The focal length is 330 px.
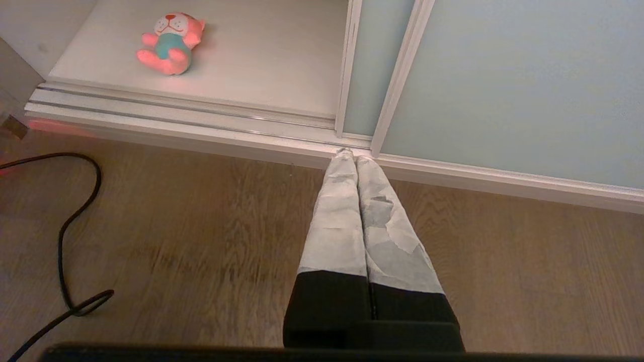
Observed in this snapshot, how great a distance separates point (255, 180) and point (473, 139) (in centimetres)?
47.0

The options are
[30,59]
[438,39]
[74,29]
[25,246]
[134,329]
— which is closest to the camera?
[438,39]

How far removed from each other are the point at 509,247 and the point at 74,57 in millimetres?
1120

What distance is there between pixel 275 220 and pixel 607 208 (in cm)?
79.5

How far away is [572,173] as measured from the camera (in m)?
0.687

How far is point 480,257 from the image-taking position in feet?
2.306

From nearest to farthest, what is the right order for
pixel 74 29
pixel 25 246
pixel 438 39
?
1. pixel 438 39
2. pixel 25 246
3. pixel 74 29

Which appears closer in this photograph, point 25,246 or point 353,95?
point 353,95

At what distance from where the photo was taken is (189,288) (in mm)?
641

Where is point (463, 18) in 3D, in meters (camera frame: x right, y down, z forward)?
(0.177, -0.204, 0.405)

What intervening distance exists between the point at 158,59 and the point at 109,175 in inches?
11.28

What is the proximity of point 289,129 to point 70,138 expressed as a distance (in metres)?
0.534

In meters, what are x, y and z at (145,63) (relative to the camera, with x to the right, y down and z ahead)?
(-0.395, -0.262, 0.720)

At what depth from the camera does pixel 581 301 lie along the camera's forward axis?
2.207ft

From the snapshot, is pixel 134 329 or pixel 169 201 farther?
pixel 169 201

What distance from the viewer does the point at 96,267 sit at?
649 mm

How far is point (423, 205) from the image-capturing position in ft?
2.447

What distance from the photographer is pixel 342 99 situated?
616 mm

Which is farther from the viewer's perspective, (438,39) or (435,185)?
(435,185)

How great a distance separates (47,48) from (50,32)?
0.038m

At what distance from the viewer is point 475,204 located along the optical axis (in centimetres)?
75.5

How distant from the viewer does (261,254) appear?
0.678 metres

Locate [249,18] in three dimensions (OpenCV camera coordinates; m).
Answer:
(-0.195, -0.434, 0.863)
